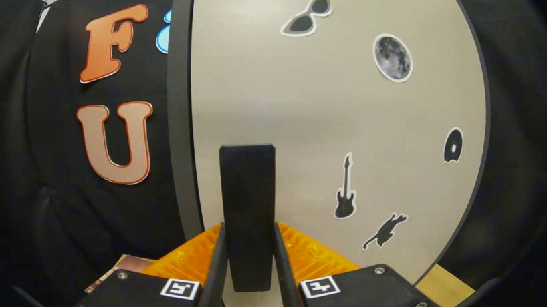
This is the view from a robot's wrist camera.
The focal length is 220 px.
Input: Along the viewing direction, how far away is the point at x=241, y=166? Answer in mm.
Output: 123 millimeters.
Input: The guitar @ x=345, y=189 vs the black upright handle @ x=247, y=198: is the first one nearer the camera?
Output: No.
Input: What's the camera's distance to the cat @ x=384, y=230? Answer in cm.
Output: 19 centimeters.
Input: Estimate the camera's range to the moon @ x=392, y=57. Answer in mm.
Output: 146 millimeters.
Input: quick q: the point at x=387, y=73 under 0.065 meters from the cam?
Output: No.
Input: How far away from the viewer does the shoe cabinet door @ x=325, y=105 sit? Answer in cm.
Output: 15 centimeters.
